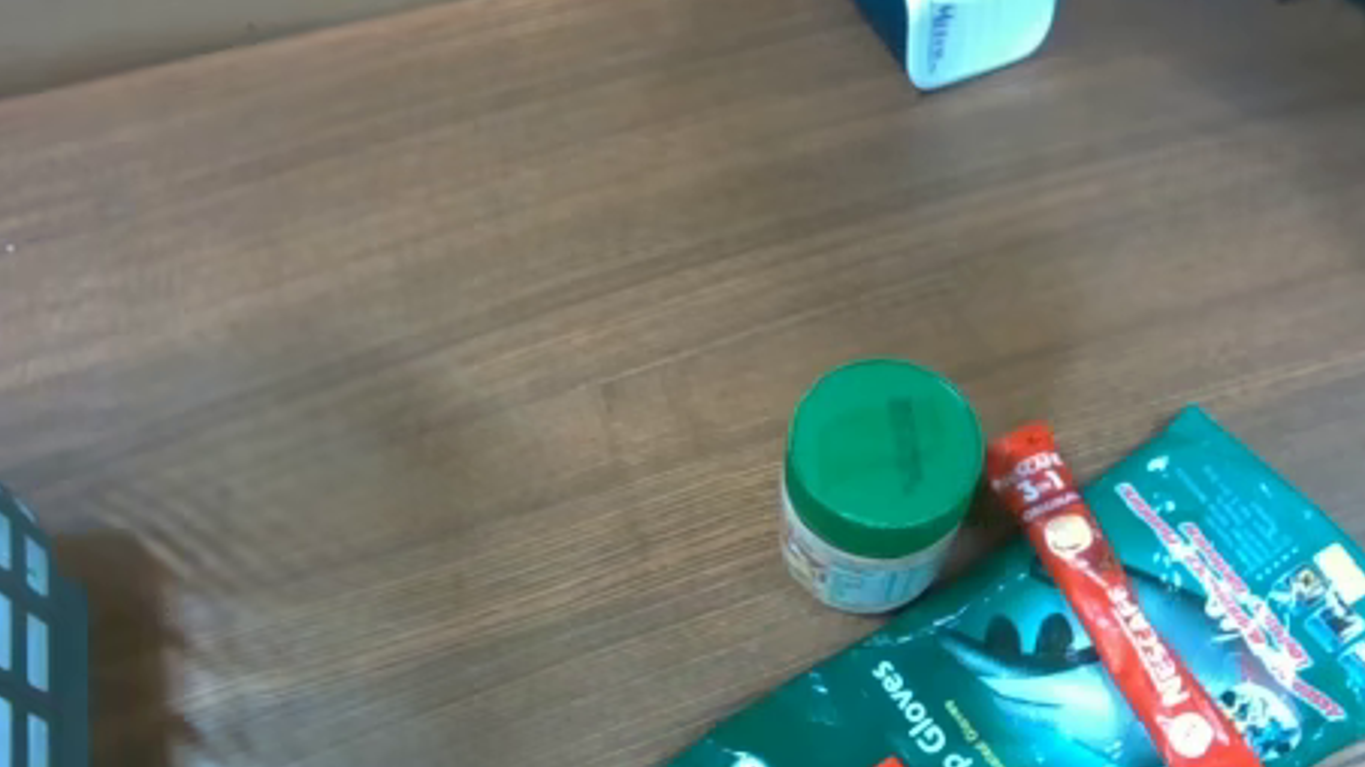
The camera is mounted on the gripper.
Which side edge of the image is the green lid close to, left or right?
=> Right
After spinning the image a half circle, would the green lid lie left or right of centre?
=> Left
